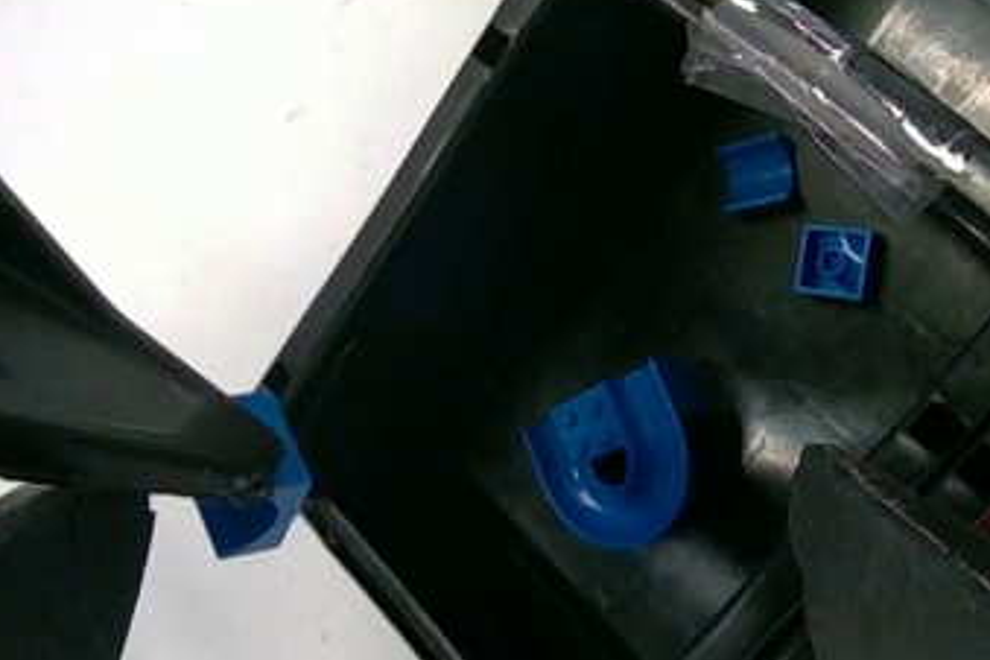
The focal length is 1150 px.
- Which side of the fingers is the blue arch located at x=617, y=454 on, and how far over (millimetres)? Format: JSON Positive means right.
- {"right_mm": 32}
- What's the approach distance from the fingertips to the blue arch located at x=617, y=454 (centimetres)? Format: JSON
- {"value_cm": 7.7}
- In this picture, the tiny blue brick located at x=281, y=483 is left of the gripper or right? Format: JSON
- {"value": "left"}
